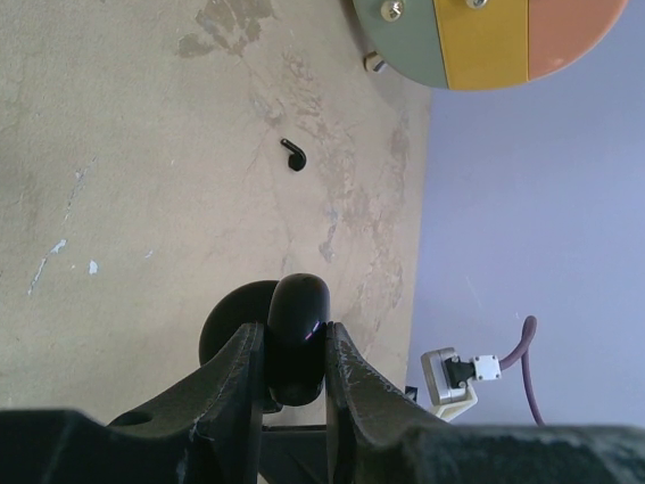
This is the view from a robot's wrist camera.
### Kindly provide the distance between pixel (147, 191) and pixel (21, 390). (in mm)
121 mm

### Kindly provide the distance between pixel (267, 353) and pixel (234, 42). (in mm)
258 mm

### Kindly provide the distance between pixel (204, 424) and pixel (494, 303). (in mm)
744 mm

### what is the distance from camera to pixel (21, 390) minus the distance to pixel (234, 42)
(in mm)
-116 mm

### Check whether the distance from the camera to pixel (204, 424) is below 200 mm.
yes

